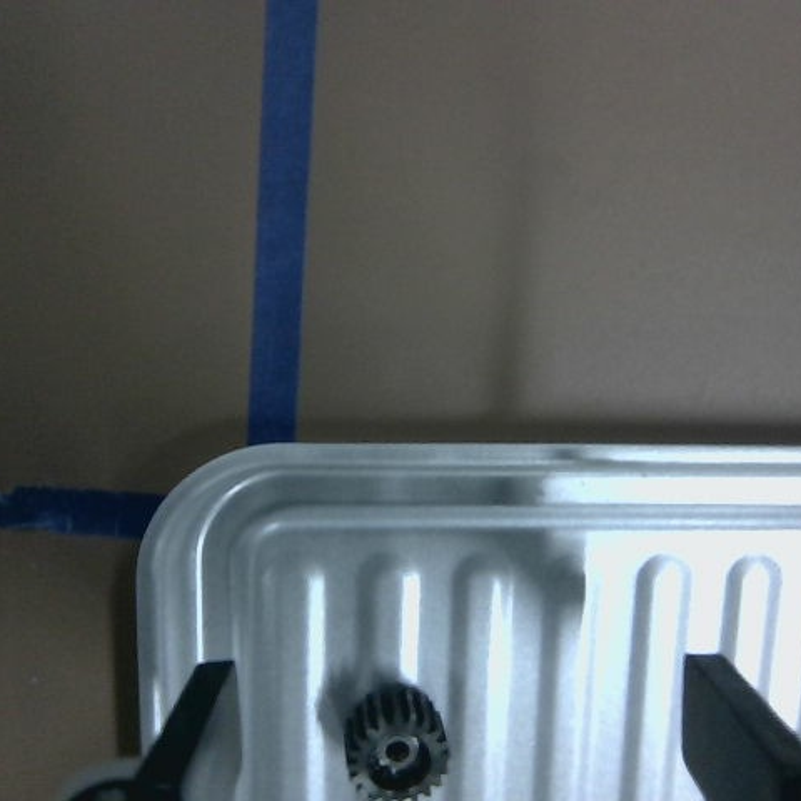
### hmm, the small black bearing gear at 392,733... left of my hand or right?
left

